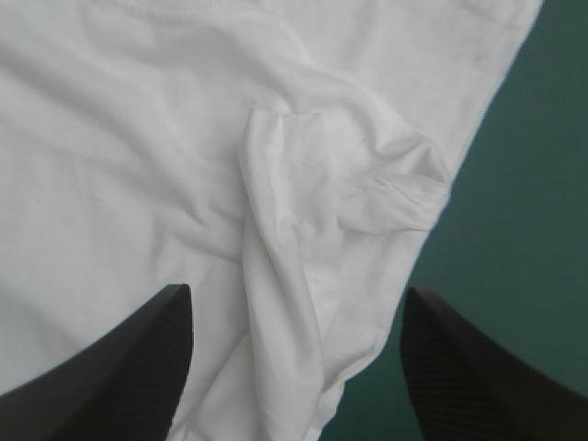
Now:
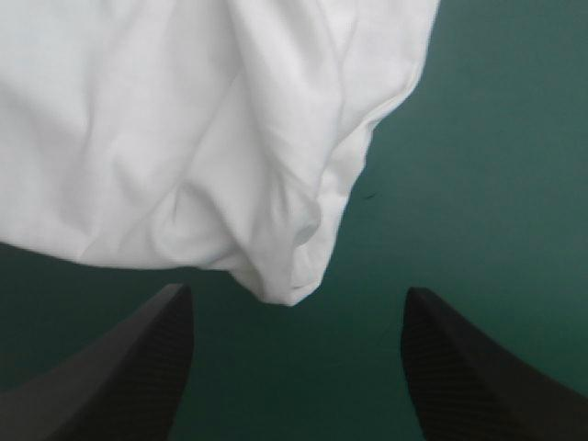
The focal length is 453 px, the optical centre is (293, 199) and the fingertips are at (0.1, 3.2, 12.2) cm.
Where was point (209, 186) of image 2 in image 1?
[211, 435]
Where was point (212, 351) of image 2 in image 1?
out of view
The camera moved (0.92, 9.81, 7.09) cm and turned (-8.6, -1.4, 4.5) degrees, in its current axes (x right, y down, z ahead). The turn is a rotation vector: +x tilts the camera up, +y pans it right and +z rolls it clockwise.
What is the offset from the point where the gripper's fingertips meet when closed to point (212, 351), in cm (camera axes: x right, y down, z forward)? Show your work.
In image 1: out of view, so can't triangulate
Estimated depth ≈ 24.4 cm
Right of the camera = (x - centre x) * depth / focal length = (212 - 293) * 24.4 / 453 = -4.4 cm
Down from the camera = (y - centre y) * depth / focal length = (351 - 199) * 24.4 / 453 = 8.2 cm
Offset = (right, down, depth) - fingertips = (-4.4, 8.2, 24.4) - (0.1, 3.2, 12.2) = (-4.5, 5.0, 12.2) cm
If I closed now, would that point be between the fingertips? no
